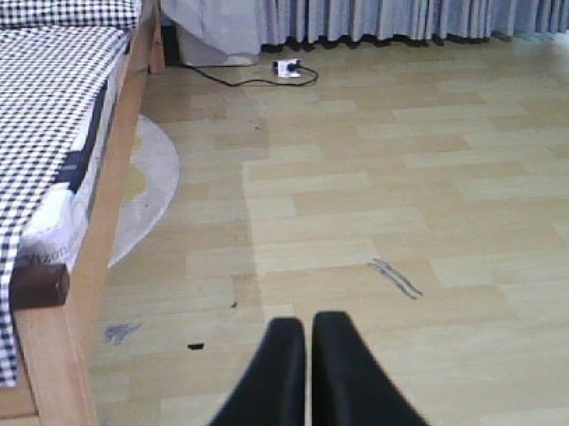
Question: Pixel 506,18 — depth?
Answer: 10.3 ft

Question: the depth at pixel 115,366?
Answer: 4.7 ft

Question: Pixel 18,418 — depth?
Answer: 3.5 ft

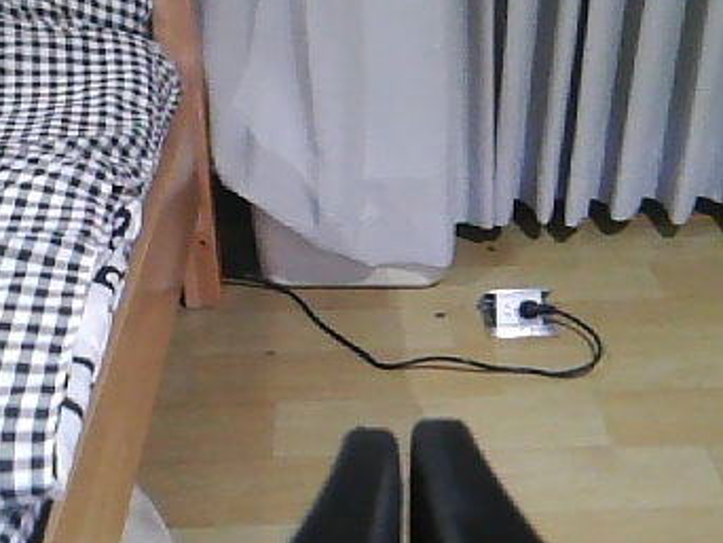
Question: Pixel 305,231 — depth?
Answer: 5.6 ft

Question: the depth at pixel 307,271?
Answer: 5.9 ft

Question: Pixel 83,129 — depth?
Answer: 3.7 ft

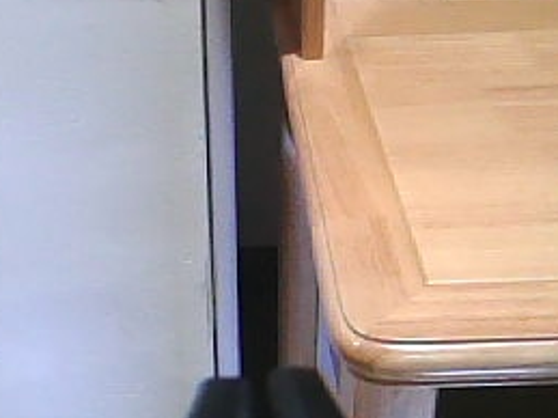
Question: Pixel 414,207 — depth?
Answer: 1.8 ft

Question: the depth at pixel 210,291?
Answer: 2.6 ft

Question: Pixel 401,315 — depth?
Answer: 1.5 ft

